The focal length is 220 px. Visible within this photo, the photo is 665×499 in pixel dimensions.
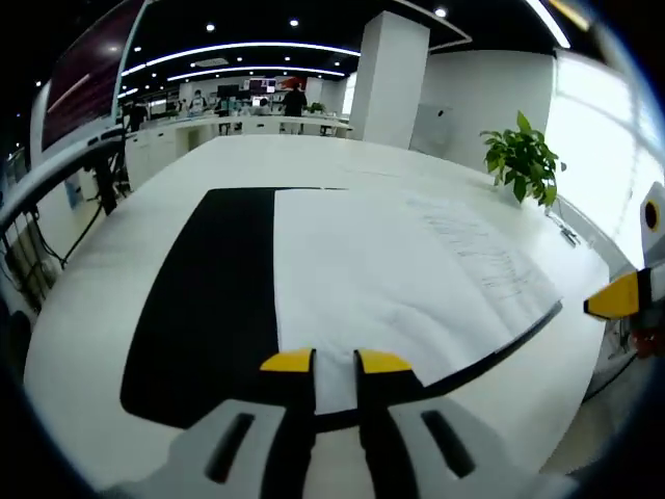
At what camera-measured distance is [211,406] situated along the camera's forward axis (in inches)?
3.20

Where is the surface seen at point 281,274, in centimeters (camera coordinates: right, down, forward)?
(-4.4, 2.1, 17.3)

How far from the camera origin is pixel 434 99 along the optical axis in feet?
8.567

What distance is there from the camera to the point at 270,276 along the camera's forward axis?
0.562 ft

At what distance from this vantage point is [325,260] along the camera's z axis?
7.67 inches

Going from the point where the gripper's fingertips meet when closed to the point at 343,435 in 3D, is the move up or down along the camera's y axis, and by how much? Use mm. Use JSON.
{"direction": "down", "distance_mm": 38}

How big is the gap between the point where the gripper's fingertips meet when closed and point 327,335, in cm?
2.0

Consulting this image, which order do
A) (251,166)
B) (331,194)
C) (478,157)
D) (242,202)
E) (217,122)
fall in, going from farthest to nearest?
(478,157)
(217,122)
(251,166)
(331,194)
(242,202)

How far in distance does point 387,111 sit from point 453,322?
291.8 centimetres

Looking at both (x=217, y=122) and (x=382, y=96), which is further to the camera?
(x=382, y=96)

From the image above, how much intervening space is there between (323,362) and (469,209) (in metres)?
0.416

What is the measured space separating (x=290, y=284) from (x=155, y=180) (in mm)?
417

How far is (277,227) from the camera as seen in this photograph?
0.231m

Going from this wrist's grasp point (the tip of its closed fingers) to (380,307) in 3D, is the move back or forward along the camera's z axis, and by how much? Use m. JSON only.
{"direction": "forward", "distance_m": 0.041}

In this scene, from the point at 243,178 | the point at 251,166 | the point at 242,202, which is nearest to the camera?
the point at 242,202

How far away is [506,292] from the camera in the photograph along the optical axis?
180 mm

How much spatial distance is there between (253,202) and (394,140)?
290.3cm

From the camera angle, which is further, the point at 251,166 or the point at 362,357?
the point at 251,166

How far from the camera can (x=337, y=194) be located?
1.047 feet

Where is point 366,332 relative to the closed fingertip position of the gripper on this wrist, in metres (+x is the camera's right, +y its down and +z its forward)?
(0.017, -0.003, 0.023)

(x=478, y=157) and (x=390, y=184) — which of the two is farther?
(x=478, y=157)

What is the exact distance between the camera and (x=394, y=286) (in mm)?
176

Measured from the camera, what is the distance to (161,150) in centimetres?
155.3

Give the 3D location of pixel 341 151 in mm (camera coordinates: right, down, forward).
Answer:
(21, -321, 666)

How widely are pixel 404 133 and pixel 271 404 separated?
320.1cm

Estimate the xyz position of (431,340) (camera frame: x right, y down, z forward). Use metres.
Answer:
(0.068, 0.064, 0.134)

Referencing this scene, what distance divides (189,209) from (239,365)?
228 mm
